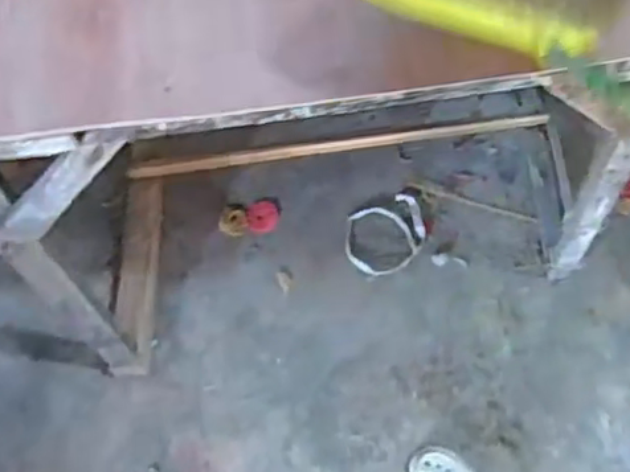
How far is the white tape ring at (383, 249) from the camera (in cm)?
159.7
